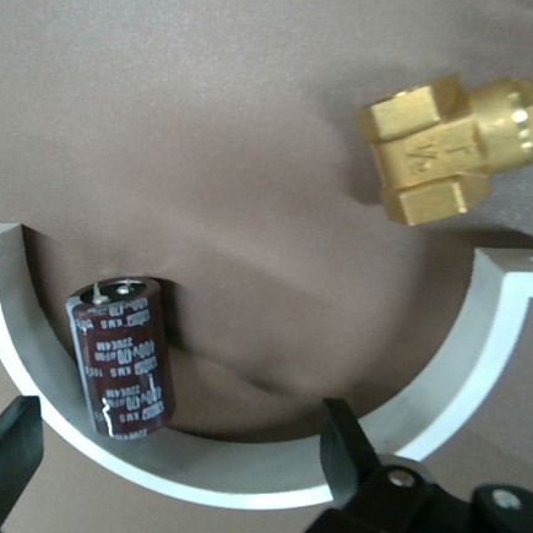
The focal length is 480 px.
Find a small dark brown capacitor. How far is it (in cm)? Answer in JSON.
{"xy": [115, 315], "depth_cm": 14.1}
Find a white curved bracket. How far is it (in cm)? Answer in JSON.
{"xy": [184, 466], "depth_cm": 16.6}
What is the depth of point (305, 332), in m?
0.162
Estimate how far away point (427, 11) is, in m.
0.130
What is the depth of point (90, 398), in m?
0.152
